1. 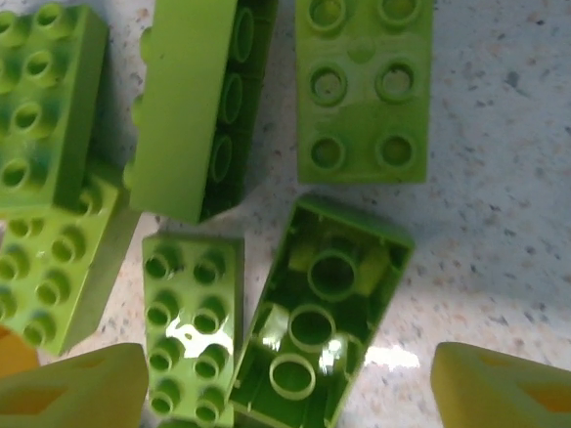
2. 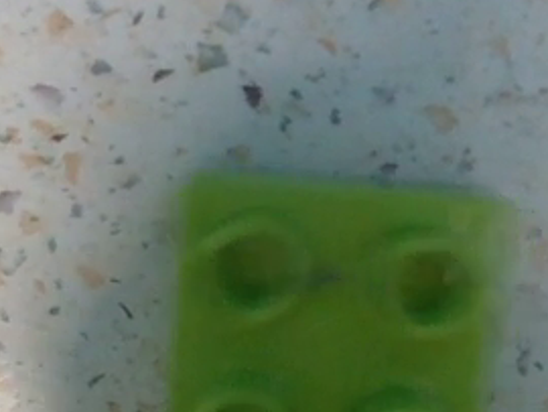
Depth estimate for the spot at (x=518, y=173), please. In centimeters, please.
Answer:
8.2 centimeters
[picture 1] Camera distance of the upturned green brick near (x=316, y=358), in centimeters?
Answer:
11.0 centimeters
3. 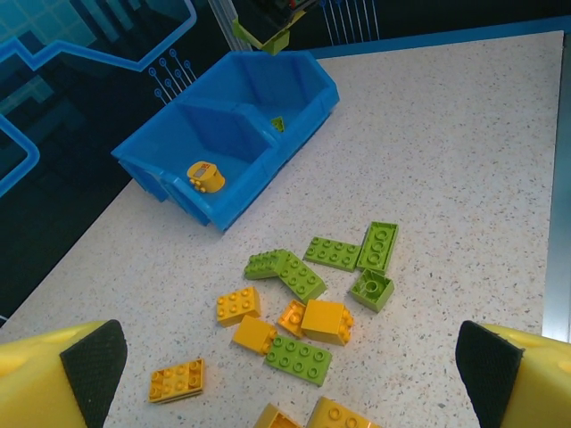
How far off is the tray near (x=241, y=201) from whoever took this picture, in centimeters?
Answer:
49.8 centimeters
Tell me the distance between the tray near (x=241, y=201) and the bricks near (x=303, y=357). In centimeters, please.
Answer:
23.6 centimeters
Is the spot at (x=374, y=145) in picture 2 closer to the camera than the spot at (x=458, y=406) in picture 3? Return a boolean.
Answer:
true
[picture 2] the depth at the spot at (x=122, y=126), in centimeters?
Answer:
8.4 centimeters
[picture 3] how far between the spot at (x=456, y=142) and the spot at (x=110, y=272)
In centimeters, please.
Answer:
55.2 centimeters
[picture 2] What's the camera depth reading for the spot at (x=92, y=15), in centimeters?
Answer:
8.2 centimeters
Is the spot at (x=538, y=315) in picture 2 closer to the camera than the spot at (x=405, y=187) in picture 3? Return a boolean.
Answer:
true
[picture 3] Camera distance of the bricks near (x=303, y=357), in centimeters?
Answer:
34.4 centimeters
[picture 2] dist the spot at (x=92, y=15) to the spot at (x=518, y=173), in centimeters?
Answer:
4.6 centimeters
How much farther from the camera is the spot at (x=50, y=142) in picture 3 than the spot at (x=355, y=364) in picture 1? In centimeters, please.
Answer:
49.5 centimeters
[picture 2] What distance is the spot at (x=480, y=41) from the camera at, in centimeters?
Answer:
8.1 centimeters
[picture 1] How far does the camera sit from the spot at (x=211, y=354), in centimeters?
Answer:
12.1 centimeters
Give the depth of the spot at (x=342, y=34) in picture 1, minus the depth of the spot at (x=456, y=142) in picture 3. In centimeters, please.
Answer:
-37.7 centimeters
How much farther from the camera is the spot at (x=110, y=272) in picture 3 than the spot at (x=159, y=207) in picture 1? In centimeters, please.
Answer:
45.8 centimeters
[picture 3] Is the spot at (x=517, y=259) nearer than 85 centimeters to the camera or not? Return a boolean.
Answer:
true
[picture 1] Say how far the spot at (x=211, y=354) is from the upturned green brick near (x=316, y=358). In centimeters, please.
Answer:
3.4 centimeters
